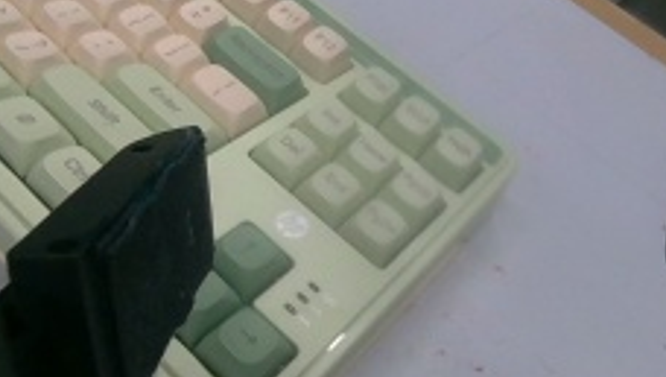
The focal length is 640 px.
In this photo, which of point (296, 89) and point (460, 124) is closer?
point (296, 89)

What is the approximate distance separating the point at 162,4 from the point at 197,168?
15.8 centimetres

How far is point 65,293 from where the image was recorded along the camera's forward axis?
6.8 cm

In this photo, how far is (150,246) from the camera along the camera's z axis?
81mm

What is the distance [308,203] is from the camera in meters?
0.20

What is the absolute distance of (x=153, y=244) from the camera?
0.269 feet

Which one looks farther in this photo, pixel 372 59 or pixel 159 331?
pixel 372 59

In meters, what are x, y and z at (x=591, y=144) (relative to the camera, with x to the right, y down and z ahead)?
(0.136, -0.023, 0.323)

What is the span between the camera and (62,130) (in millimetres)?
190

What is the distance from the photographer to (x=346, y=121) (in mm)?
218

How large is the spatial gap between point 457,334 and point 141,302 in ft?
0.53

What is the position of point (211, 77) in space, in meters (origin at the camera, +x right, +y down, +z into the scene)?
(-0.041, -0.038, 0.217)

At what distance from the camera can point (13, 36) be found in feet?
0.67

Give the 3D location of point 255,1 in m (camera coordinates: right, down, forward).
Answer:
(-0.030, -0.072, 0.245)

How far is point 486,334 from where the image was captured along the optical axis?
0.22 m

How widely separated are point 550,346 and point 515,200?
0.07 meters

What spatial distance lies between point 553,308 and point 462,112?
3.28 inches

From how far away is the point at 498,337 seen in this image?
0.22 meters

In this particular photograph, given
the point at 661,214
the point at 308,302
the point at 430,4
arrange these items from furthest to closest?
the point at 430,4, the point at 661,214, the point at 308,302

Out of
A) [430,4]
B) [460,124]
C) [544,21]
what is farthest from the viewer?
[544,21]

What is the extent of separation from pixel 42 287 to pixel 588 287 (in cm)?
23.1

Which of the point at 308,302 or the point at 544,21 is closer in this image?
the point at 308,302

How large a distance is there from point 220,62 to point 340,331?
0.348 feet
